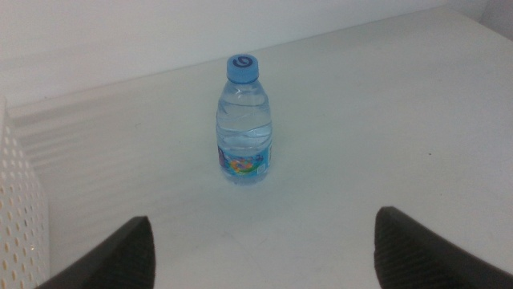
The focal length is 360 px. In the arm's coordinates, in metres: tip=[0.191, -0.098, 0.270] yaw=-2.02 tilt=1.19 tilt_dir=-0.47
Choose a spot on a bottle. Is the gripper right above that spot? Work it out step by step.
Bottle: at (244, 124)
Spot straight below the gripper: below the picture
Gap right in the picture ≈ -0.009 m
Gap up in the picture ≈ 0.241 m
Picture right, in the arm's axes = (cos(yaw), sin(yaw)) = (cos(-2.02), sin(-2.02)) = (-0.434, -0.901)
Picture up, in the arm's axes = (-sin(yaw), cos(yaw)) = (0.901, -0.434)
Move = gap right × picture right + gap up × picture up = -0.009 × (-0.434, -0.901) + 0.241 × (0.901, -0.434) = (0.221, -0.096) m
Target = tip + move = (0.191, -0.098) + (0.221, -0.096) = (0.412, -0.194) m
Length of the move = √(0.221² + (-0.096)²) = 0.241 m
Lined up (within 0.02 m)? 0.241 ≥ 0.02, so no
